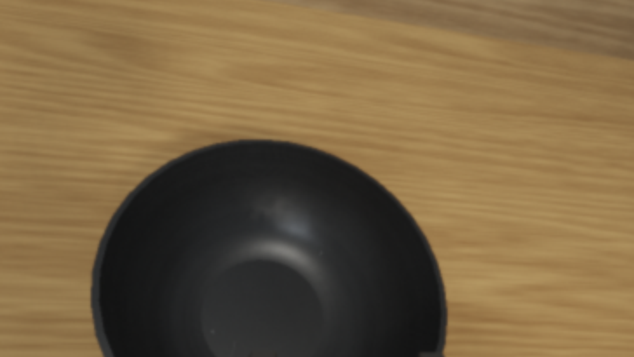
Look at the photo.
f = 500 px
Query: Estimate the depth separation of point [573, 204] relative to the bowl near [272, 284]. In centimeters, please. Leave out the unit.
Result: 10.3
Query: Estimate the depth separation of point [502, 70] relative to point [364, 138]. In centimeters, please. Leave out the unit.
Result: 10.7
Query: Estimate the depth separation of point [559, 190] relative to point [222, 190]. In centimeters, please. Leave out the unit.
Result: 10.7
